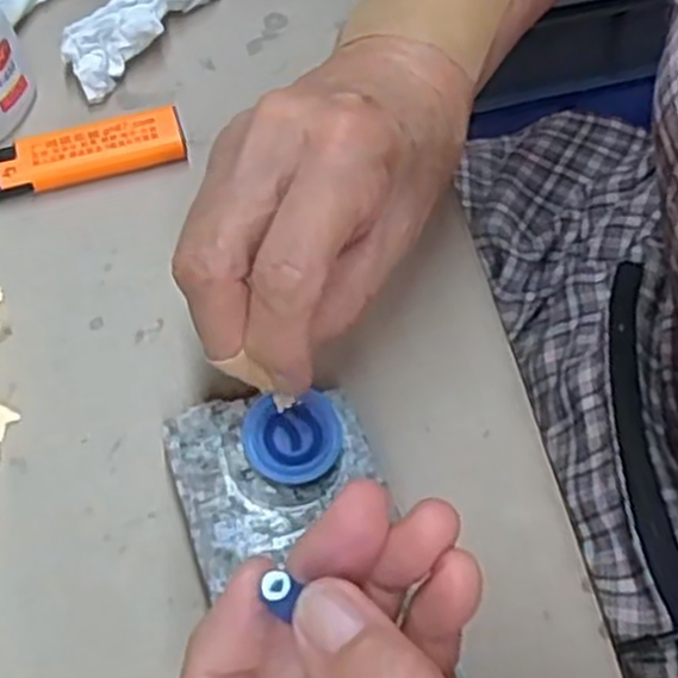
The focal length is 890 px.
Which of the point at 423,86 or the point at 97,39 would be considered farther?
the point at 97,39

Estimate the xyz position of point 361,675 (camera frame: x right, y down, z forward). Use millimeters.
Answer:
(3, 62, 185)

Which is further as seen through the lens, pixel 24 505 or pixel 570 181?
pixel 570 181

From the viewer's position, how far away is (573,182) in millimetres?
473

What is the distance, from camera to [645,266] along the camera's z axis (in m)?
0.40

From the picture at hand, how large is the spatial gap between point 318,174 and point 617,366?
0.18m

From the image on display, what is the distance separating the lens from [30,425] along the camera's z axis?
307mm

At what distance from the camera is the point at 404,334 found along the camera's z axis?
1.053 ft

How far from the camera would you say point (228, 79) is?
1.256 ft

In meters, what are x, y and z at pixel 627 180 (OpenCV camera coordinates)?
(0.142, -0.080, 0.448)

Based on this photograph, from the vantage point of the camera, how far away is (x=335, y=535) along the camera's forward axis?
21.2 centimetres

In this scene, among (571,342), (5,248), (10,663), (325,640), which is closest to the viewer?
(325,640)

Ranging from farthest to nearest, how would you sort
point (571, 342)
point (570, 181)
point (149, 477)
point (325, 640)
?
point (570, 181)
point (571, 342)
point (149, 477)
point (325, 640)

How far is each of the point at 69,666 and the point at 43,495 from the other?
52mm

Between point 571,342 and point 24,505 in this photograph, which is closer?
point 24,505

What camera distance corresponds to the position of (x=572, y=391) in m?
0.40

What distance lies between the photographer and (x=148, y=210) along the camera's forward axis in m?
0.35

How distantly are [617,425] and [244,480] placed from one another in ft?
0.52

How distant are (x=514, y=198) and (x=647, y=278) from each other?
3.52 inches

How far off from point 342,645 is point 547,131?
0.37 m

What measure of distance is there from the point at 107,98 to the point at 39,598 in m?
0.20

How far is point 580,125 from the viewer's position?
1.616 feet

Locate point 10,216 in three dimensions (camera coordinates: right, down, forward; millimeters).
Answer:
(-132, -49, 343)
